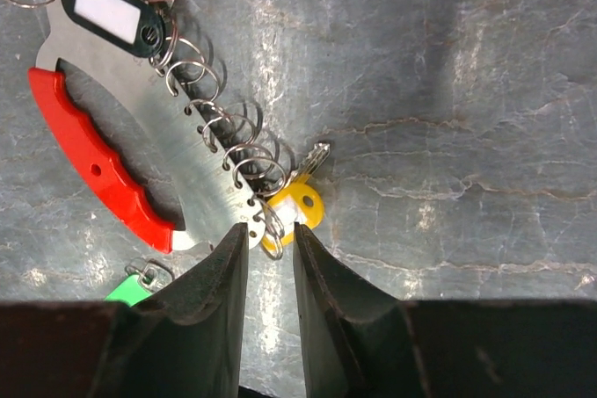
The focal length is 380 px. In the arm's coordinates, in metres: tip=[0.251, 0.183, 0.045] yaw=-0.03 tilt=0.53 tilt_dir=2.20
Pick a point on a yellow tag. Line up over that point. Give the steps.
Yellow tag: pixel (296, 204)
Going straight down, the gripper lands at: (289, 203)
Error right in the picture: about 0.004 m
Error up in the picture: about 0.000 m
Picture right, in the arm's axes = (cos(yaw), sin(yaw)) = (cos(-0.03), sin(-0.03)) = (1.000, -0.030)
Picture up, in the arm's axes = (-sin(yaw), cos(yaw)) = (0.030, 1.000)
Move = error right * picture right + error up * picture up = 0.004 * (1.000, -0.030) + 0.000 * (0.030, 1.000) = (0.004, 0.000) m
Target = tip + move = (0.251, 0.183) + (0.004, 0.000) = (0.255, 0.183) m
Length of the move = sqrt(0.004^2 + 0.000^2) = 0.004 m
Already lined up (within 0.02 m)? 0.004 < 0.02, so yes
